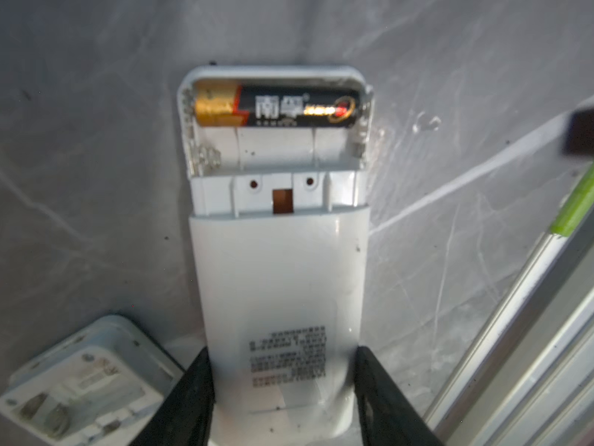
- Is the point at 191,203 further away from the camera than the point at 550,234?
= No
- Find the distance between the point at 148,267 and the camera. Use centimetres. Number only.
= 9.0
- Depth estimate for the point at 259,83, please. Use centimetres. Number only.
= 6.8
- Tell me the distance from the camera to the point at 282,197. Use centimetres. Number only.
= 7.2
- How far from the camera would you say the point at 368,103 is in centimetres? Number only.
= 7.2
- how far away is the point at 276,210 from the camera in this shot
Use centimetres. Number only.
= 7.3
